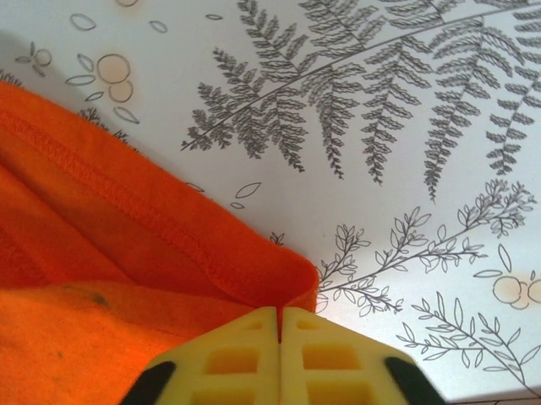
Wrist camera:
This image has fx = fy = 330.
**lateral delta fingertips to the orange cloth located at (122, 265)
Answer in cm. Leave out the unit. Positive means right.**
-5.4

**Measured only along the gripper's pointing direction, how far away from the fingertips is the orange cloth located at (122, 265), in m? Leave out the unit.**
0.024

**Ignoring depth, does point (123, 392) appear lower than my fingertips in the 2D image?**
yes

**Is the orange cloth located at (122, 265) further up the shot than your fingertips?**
yes

